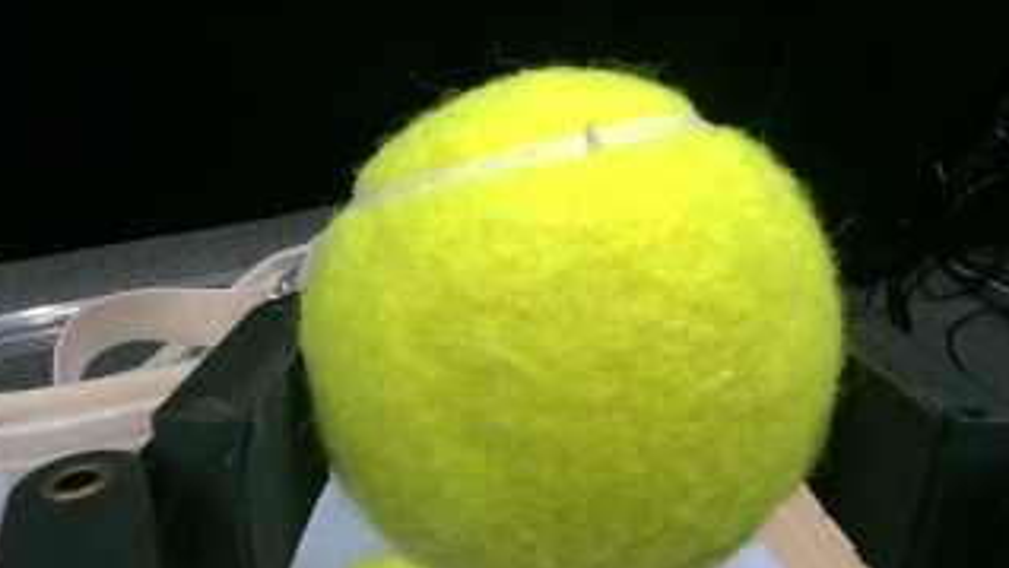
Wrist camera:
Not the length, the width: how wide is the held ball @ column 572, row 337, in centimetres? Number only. 5.8
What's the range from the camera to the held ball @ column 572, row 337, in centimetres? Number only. 6.3
